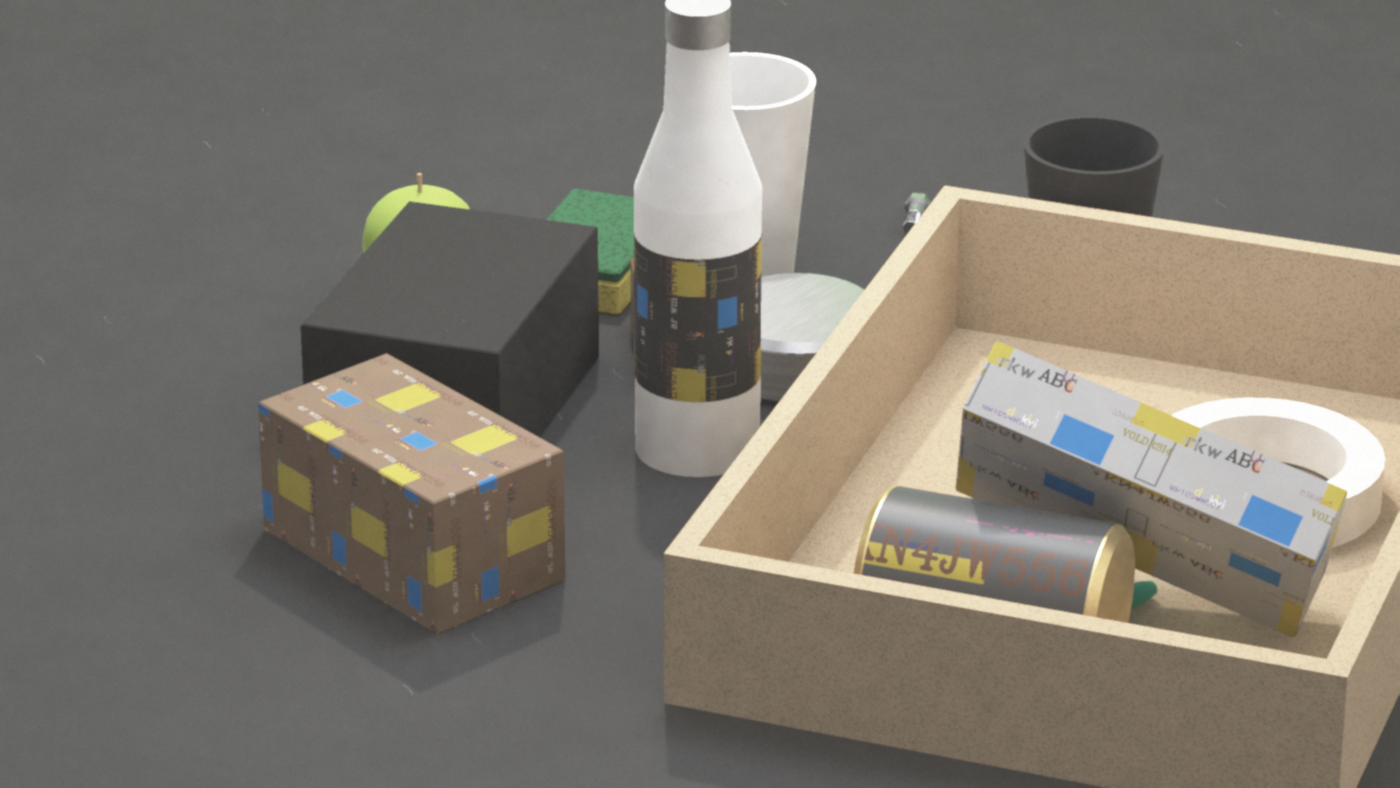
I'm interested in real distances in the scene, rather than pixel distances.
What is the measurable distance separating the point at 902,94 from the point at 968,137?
0.221 ft

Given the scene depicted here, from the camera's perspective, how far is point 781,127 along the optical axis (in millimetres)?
2389

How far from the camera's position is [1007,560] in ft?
6.77

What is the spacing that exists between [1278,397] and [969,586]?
13.12 inches

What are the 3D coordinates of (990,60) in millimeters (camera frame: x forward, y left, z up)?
(2718, -165, 190)

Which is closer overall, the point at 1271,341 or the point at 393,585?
the point at 393,585

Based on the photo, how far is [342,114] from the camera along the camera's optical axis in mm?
2650

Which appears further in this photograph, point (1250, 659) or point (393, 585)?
point (393, 585)

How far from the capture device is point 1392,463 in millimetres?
2282

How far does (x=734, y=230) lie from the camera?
2222mm

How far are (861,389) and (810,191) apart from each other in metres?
0.32

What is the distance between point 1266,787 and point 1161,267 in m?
0.42

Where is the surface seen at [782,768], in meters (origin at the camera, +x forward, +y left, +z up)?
(2.043, -0.035, -0.160)

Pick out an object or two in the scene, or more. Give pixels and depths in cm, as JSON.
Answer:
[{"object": "box", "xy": [469, 308], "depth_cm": 227.1}]

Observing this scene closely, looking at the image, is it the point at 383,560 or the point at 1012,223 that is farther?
the point at 1012,223

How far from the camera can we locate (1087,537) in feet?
6.78

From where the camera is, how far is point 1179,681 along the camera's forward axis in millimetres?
1994

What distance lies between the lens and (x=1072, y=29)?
2.76m
